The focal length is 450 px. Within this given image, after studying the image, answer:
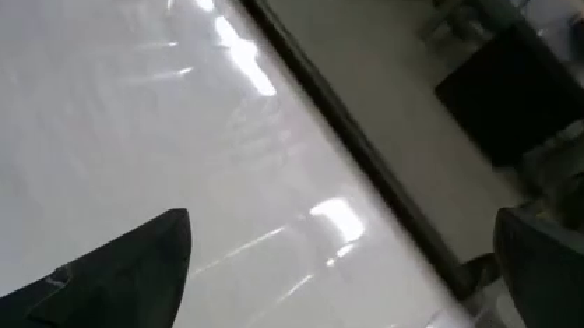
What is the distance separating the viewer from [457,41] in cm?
328.5

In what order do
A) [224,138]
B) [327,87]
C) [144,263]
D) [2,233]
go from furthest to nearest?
[327,87] > [224,138] > [2,233] > [144,263]

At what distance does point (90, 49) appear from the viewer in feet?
1.177

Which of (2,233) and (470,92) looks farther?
(470,92)

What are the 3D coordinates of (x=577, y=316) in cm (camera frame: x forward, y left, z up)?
(7.8, -5.1, -2.7)

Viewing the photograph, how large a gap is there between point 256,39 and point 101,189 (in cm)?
25.5

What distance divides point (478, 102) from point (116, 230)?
2598mm

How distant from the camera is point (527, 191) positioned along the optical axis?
2.636 meters

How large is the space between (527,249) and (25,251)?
10.23 inches

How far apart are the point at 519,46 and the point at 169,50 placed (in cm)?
241.4

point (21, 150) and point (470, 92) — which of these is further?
point (470, 92)

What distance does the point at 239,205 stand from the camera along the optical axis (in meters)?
0.357

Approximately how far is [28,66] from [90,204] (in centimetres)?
11.3

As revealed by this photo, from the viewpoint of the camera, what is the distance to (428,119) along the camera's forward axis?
241.6cm

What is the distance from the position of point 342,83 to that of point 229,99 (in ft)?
5.741

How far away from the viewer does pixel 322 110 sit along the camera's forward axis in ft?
1.584

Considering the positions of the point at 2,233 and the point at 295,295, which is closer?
the point at 2,233

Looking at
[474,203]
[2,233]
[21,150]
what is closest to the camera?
[2,233]

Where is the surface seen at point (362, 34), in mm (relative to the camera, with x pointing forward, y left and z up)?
(2508, -394, 724)

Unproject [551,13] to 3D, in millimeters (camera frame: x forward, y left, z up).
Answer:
(2659, -1569, 914)

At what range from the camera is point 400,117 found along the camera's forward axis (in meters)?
2.240

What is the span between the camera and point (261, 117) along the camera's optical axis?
42.6cm

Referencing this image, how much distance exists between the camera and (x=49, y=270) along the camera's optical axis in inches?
10.26
